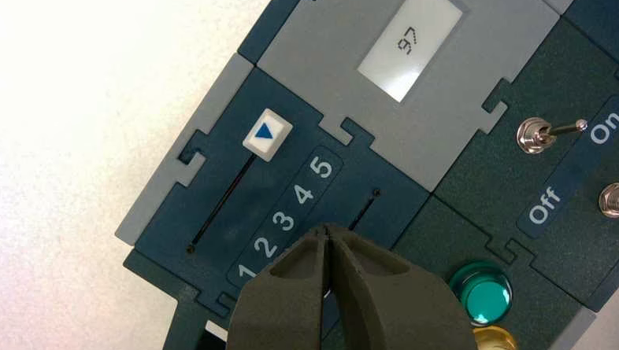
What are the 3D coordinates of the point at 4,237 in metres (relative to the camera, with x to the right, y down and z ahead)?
(-0.140, 0.029, 0.152)

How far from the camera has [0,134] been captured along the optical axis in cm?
14.7

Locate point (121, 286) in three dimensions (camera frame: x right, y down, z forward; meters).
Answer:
(-0.089, 0.053, 0.158)

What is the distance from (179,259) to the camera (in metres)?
0.154

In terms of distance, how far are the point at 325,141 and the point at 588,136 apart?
125 millimetres

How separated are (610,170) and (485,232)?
0.067 m

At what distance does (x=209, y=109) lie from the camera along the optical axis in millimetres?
149

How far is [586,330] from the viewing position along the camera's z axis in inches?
6.96

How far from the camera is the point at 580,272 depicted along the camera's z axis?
6.66 inches

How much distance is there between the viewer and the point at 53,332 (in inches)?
6.20

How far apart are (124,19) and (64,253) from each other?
4.31 inches

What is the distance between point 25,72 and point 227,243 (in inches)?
4.53

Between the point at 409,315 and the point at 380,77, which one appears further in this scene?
the point at 380,77

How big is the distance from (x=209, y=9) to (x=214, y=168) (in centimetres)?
7.0

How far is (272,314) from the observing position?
7.2 centimetres

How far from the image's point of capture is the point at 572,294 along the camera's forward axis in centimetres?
17.0

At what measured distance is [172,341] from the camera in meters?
0.158

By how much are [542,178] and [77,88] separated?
0.217 meters

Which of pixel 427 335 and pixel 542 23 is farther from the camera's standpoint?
pixel 542 23

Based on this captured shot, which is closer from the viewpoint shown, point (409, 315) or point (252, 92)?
point (409, 315)

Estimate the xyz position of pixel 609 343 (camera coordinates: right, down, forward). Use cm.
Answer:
(15.8, 8.9, 18.0)
